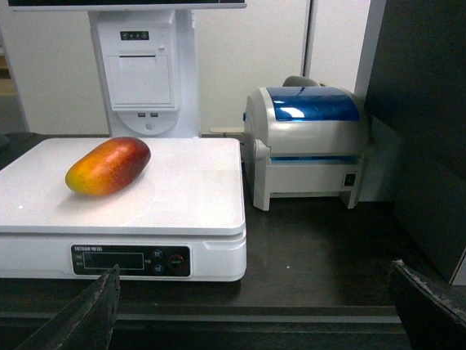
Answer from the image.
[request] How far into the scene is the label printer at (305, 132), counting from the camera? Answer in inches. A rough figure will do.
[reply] 19 in.
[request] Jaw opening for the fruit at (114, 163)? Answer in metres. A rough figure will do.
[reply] 0.06 m.
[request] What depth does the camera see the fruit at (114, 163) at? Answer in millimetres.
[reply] 391 mm.
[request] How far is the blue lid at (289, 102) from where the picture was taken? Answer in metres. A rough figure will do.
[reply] 0.50 m.
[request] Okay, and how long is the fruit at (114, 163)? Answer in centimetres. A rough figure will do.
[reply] 11 cm.
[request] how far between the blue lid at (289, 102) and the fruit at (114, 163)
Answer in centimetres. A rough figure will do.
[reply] 27 cm.
